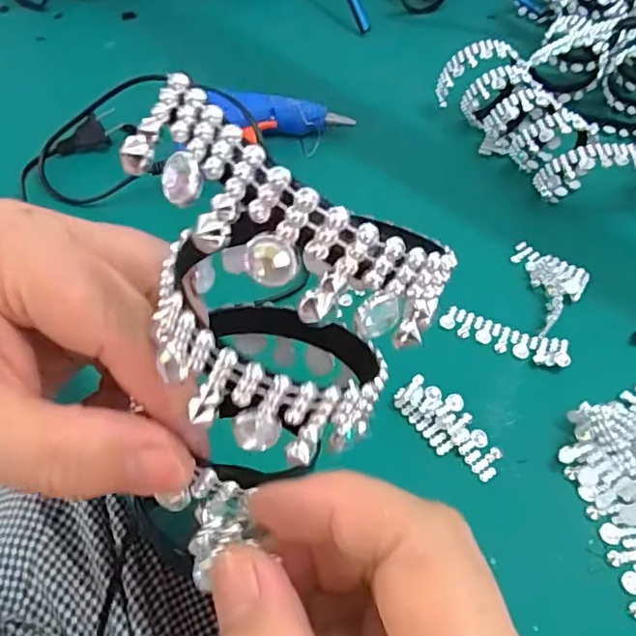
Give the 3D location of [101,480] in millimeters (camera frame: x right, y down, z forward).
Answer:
(-49, 37, 132)

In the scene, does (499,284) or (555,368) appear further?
(499,284)

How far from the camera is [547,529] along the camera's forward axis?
30.0 centimetres

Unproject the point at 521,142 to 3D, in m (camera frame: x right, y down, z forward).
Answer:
(0.149, -0.128, 0.426)

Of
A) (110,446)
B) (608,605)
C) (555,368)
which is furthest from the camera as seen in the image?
(555,368)

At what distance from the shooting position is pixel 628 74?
21.10 inches

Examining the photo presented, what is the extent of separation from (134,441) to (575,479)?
0.855 feet

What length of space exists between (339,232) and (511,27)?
0.622m

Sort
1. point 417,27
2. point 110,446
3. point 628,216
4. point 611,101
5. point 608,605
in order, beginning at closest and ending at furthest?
point 110,446 → point 608,605 → point 628,216 → point 611,101 → point 417,27

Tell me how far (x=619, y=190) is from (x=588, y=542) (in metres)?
0.277

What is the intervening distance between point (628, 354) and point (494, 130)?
0.651 ft

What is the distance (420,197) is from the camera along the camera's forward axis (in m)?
0.424

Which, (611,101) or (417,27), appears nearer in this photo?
(611,101)

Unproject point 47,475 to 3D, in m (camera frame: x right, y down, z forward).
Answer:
(-0.060, 0.035, 0.129)

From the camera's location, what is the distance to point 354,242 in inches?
3.94

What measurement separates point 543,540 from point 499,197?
0.826 ft

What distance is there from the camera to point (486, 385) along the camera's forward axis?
0.348m

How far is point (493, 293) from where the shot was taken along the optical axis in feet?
1.266

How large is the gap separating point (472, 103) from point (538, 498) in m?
0.302

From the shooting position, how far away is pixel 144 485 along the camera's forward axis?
0.439 feet

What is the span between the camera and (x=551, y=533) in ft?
0.978

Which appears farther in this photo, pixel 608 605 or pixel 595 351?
pixel 595 351

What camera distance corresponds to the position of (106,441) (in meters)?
0.130
